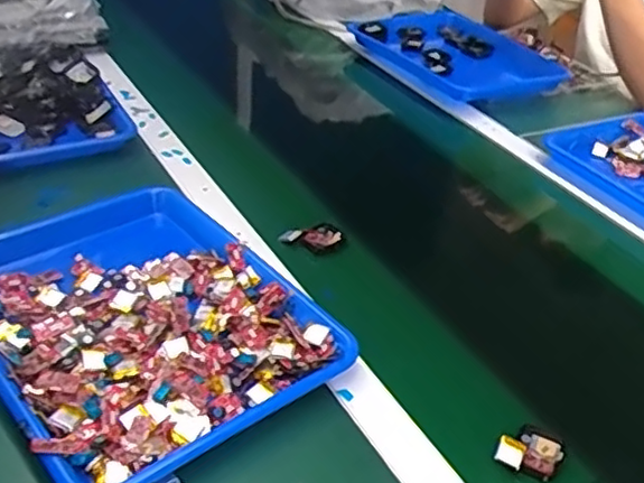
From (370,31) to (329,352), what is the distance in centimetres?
73.2

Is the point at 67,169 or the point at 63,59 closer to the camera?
the point at 67,169

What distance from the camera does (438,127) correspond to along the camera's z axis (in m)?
1.125

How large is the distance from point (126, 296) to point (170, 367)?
97 mm

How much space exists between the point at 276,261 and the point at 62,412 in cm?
31.0

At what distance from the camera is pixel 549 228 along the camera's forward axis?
1308mm

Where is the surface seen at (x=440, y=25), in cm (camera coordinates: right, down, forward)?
(20.3, -36.7, 121.2)

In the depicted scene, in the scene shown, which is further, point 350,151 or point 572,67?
point 350,151

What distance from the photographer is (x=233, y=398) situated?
55.0cm

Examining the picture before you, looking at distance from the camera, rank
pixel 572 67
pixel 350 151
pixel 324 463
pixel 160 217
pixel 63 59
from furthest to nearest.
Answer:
pixel 350 151 > pixel 572 67 > pixel 63 59 > pixel 160 217 > pixel 324 463

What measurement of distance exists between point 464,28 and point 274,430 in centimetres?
88.4

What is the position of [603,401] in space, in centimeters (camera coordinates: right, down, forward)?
(55.8, 31.8, 136.6)

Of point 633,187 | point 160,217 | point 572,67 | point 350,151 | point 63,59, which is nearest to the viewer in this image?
point 160,217

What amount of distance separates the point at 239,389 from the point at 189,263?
0.524 feet

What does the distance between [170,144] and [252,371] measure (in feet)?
1.375

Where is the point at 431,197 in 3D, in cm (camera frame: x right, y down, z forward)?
(31.4, -12.4, 201.6)

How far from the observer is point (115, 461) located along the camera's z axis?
0.493m

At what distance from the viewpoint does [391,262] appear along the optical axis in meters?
2.164

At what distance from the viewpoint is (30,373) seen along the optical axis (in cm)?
54.5

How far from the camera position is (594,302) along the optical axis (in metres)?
1.343

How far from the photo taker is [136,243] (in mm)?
743

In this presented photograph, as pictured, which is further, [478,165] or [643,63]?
[478,165]

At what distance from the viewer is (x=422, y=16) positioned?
122.2 centimetres
